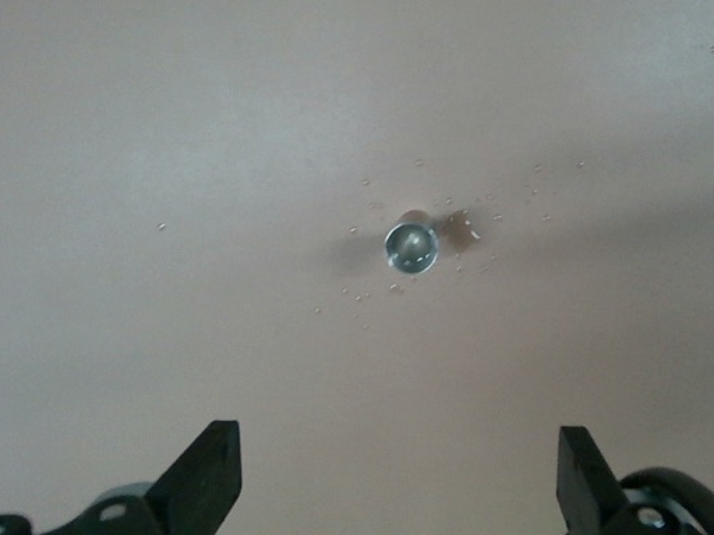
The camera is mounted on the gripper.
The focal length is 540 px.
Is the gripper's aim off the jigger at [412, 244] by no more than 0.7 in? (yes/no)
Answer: No
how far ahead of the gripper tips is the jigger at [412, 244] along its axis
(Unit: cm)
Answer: 34.1
